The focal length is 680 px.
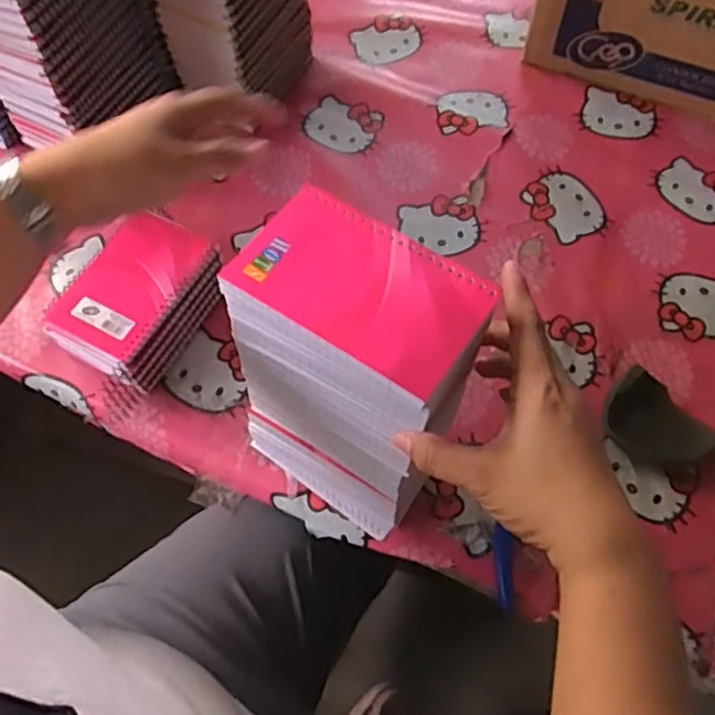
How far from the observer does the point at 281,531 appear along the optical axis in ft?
1.842

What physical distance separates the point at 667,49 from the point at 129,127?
1.843 feet

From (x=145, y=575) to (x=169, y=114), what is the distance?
1.171 feet

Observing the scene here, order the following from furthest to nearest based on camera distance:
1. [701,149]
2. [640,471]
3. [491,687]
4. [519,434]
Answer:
[491,687]
[701,149]
[640,471]
[519,434]

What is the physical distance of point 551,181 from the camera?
0.689 metres

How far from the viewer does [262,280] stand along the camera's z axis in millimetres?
366

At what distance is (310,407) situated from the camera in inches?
17.65

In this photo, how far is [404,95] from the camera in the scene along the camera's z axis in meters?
0.747

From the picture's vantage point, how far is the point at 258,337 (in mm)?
394

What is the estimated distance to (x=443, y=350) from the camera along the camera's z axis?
0.343 m

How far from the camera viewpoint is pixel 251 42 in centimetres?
64.0

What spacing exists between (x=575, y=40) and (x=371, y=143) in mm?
243

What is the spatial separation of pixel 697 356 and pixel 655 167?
0.219 m

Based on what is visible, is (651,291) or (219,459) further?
(651,291)

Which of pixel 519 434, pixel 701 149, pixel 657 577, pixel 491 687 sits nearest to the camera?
pixel 657 577

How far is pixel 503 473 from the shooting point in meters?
0.340

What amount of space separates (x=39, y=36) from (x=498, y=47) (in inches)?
19.34

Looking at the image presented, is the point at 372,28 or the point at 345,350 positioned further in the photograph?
the point at 372,28

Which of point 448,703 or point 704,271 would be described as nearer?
point 704,271

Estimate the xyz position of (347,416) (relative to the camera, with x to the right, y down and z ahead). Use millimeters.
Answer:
(-6, 37, 422)

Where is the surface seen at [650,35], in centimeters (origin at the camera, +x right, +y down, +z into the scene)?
(29.4, -32.3, 68.2)

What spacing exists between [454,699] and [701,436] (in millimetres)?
578

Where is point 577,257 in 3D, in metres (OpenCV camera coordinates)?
(0.210, -0.095, 0.648)
